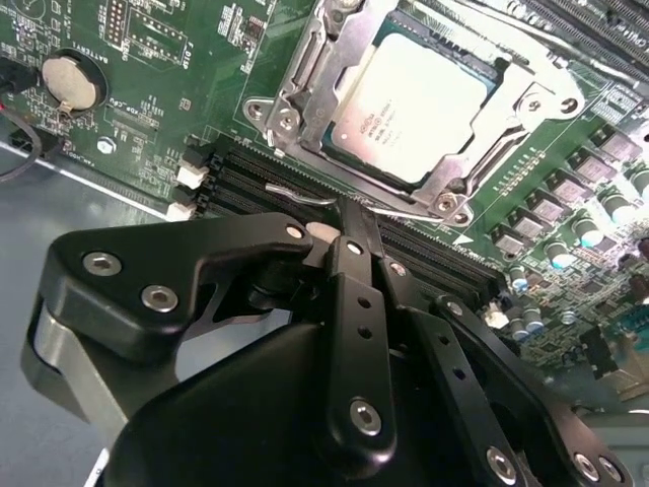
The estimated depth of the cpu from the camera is 135 millimetres.
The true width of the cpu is 44 millimetres.
